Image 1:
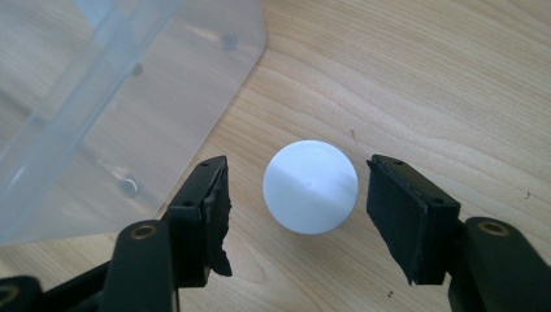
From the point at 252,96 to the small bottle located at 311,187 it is 9 centimeters.
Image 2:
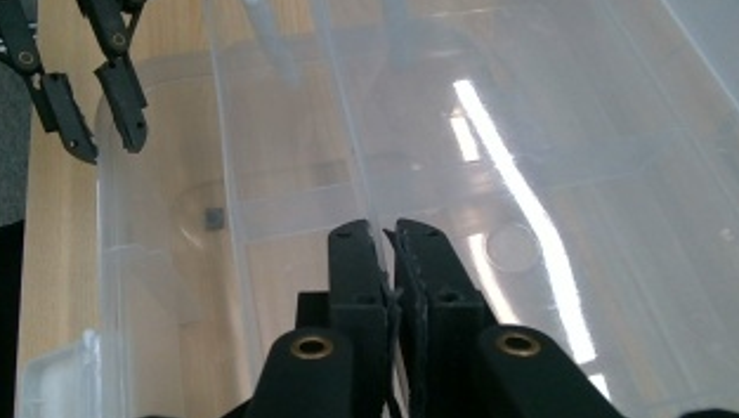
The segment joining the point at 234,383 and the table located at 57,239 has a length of 15 centimeters.
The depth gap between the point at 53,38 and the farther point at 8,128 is 69 centimeters.
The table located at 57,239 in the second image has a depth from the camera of 30 centimeters.
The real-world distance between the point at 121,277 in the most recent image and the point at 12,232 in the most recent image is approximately 28 centimeters.
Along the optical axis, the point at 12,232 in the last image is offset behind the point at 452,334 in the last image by 33 centimeters.
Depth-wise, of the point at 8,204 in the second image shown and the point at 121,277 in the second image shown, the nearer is the point at 121,277 in the second image shown.
